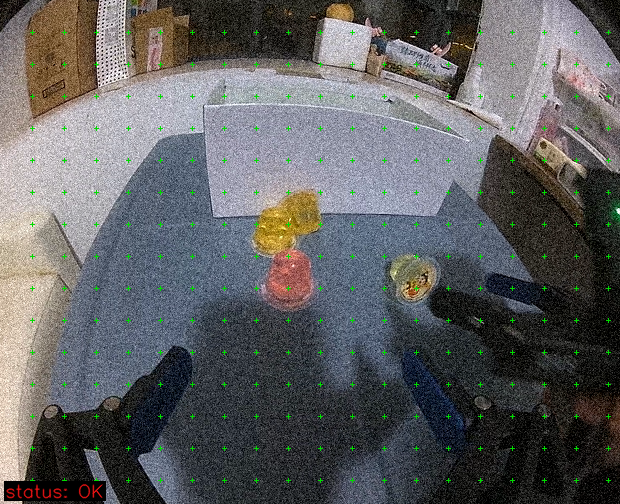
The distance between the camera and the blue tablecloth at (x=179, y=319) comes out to 17.0 cm.
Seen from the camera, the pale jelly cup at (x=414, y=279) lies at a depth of 20.1 cm.
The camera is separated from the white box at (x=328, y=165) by 23.8 cm.
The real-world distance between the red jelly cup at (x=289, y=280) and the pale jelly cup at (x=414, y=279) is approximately 10.4 cm.
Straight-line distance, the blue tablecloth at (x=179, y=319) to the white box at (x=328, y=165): 19.0 cm.
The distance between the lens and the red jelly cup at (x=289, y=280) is 18.5 cm.
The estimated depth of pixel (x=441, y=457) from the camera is 11.9 cm.
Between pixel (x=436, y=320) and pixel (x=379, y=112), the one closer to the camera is pixel (x=436, y=320).
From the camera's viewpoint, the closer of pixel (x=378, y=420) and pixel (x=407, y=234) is pixel (x=378, y=420).
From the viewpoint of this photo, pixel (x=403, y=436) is 13.1 cm away.
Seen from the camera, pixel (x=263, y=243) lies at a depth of 22.8 cm.
